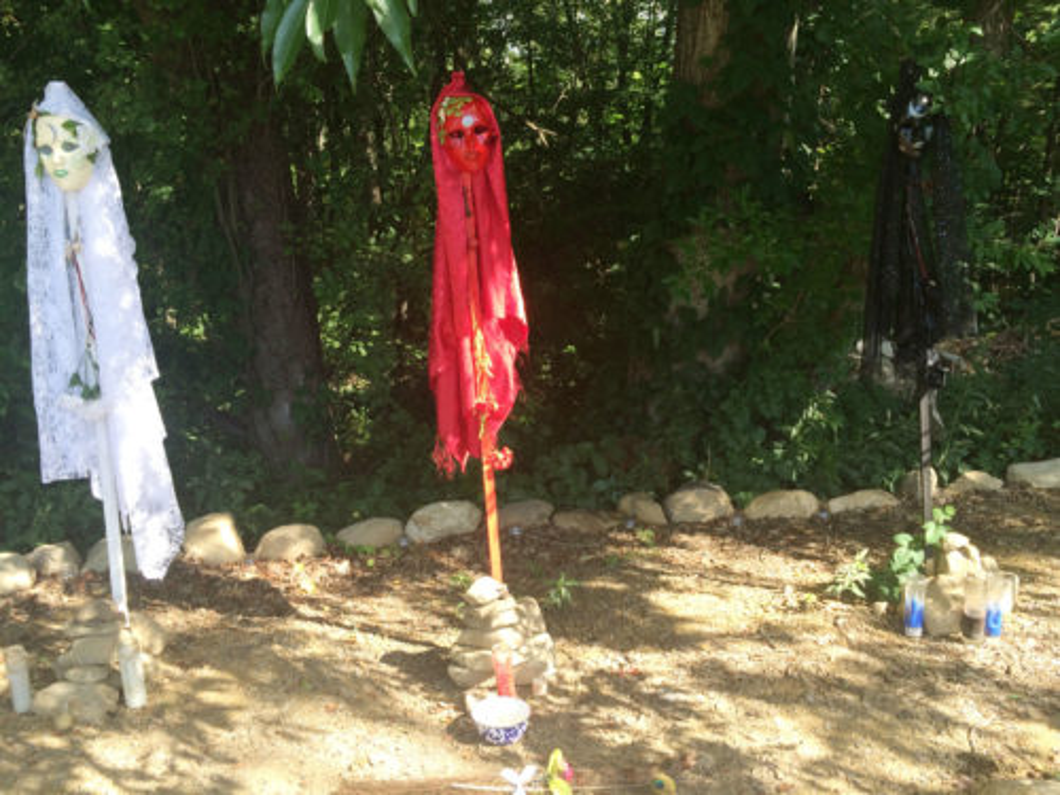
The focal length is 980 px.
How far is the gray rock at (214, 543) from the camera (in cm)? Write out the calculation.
Endpoints: (182, 550), (245, 551)
Physical size ~ 35.3 cm
Size in pixels = sqrt((245 - 182)**2 + (551 - 550)**2) = 63 px
Distance = focal length * physical size / size in pixels = 980 * 35.3 / 63 = 549.1 cm
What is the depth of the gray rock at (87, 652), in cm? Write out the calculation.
Endpoints: (57, 660), (116, 652)
Physical size ~ 24.8 cm
Size in pixels = sqrt((116 - 57)**2 + (660 - 652)**2) = 60 px
Distance = focal length * physical size / size in pixels = 980 * 24.8 / 60 = 405.1 cm
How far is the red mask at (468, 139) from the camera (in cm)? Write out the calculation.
Endpoints: (469, 96), (469, 173)
Physical size ~ 29.1 cm
Size in pixels = 173 - 96 = 77 px
Distance = focal length * physical size / size in pixels = 980 * 29.1 / 77 = 370.4 cm
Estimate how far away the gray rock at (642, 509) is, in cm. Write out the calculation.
Endpoints: (617, 507), (665, 512)
Physical size ~ 28.8 cm
Size in pixels = sqrt((665 - 617)**2 + (512 - 507)**2) = 48 px
Distance = focal length * physical size / size in pixels = 980 * 28.8 / 48 = 588.0 cm
